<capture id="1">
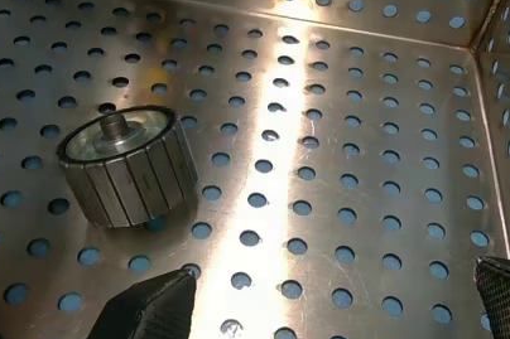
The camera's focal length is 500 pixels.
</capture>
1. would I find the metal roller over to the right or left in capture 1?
Left
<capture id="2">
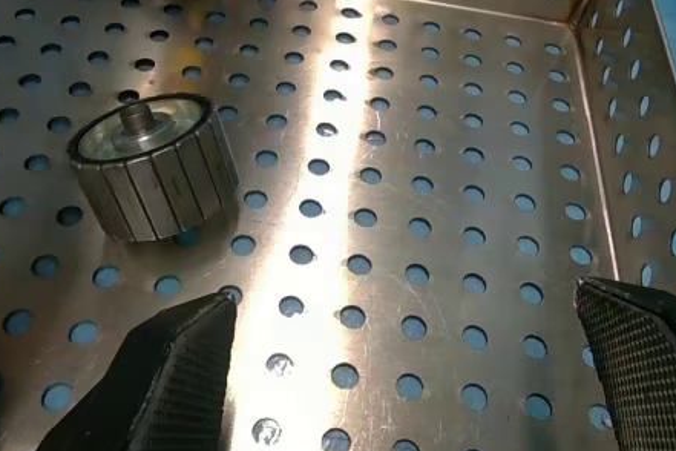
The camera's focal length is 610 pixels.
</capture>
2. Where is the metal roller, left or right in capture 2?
Left
